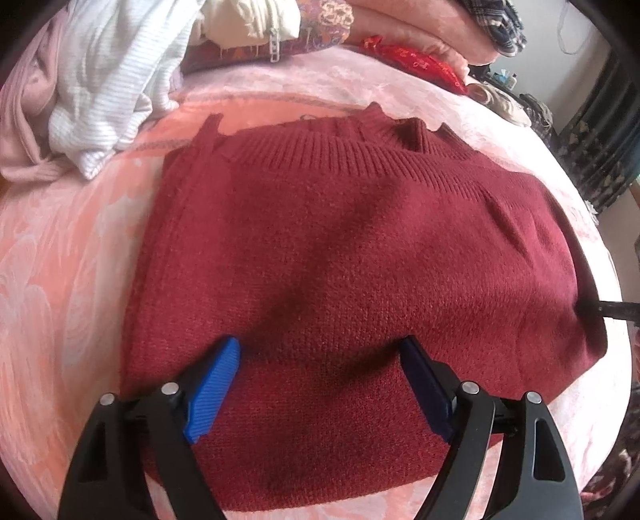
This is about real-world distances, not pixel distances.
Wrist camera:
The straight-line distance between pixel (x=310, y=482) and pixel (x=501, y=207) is 9.3 inches.
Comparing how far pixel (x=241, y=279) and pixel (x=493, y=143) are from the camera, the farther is pixel (x=493, y=143).
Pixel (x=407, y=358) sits 4.0 inches from the camera.
